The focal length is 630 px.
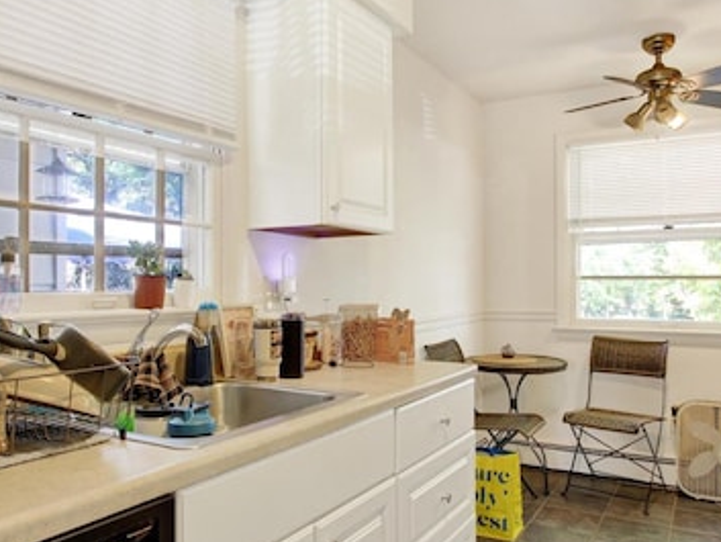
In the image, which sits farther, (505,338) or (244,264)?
(505,338)

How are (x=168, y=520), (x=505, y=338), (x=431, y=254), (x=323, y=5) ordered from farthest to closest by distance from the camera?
(x=505, y=338) → (x=431, y=254) → (x=323, y=5) → (x=168, y=520)

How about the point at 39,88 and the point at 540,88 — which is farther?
the point at 540,88

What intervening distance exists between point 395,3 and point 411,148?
40.9 inches

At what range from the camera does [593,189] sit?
4149 mm

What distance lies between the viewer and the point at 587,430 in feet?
13.3

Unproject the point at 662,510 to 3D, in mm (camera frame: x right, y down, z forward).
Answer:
(1669, 1321, 3475)

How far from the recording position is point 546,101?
4.27 meters

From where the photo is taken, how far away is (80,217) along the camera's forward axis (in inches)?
73.9

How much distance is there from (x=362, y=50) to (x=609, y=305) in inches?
104

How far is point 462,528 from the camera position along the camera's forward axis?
2232mm

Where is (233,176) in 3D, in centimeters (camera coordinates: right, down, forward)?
(-45, -34, 227)

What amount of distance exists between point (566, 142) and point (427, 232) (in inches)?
50.9

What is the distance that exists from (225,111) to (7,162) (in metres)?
0.73

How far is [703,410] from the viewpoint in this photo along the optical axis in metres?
3.65

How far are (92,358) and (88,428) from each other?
0.46ft

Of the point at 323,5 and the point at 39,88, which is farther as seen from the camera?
the point at 323,5

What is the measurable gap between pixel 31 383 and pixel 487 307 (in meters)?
3.56

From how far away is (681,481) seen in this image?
367 centimetres

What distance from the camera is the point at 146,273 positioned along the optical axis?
6.26ft

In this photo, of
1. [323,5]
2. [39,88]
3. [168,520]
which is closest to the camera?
[168,520]

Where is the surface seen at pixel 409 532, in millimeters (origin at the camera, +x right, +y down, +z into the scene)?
(144, 767, 1836)

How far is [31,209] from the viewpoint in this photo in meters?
1.74
